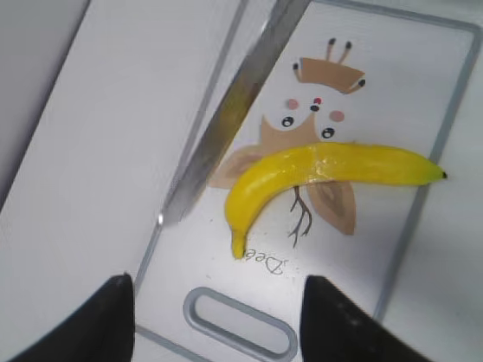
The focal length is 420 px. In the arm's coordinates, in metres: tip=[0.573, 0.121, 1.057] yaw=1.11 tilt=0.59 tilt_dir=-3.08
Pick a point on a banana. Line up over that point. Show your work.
Banana: at (320, 162)
Spot straight below the gripper: (308, 275)
Error right in the picture ~ 0.015 m
Error up in the picture ~ 0.095 m
Picture right, in the arm's axes = (cos(yaw), sin(yaw)) = (cos(1.11), sin(1.11)) = (0.445, 0.896)
Picture up, in the arm's axes = (-sin(yaw), cos(yaw)) = (-0.896, 0.445)
Move = error right * picture right + error up * picture up = 0.015 * (0.445, 0.896) + 0.095 * (-0.896, 0.445) = (-0.078, 0.056) m
Target = tip + move = (0.573, 0.121) + (-0.078, 0.056) = (0.495, 0.177) m
Length of the move = sqrt((-0.078)**2 + 0.056**2) = 0.096 m
Lined up before the move (within 0.02 m)? 0.096 >= 0.02, so no
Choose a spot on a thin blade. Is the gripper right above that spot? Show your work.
Thin blade: at (254, 69)
Spot straight below the gripper: (308, 275)
Error right in the picture ~ -0.047 m
Error up in the picture ~ 0.198 m
Picture right, in the arm's axes = (cos(yaw), sin(yaw)) = (cos(1.11), sin(1.11)) = (0.445, 0.896)
Picture up, in the arm's axes = (-sin(yaw), cos(yaw)) = (-0.896, 0.445)
Move = error right * picture right + error up * picture up = -0.047 * (0.445, 0.896) + 0.198 * (-0.896, 0.445) = (-0.198, 0.046) m
Target = tip + move = (0.573, 0.121) + (-0.198, 0.046) = (0.375, 0.167) m
Length of the move = sqrt((-0.198)**2 + 0.046**2) = 0.203 m
Lined up (within 0.02 m)? 0.203 >= 0.02, so no
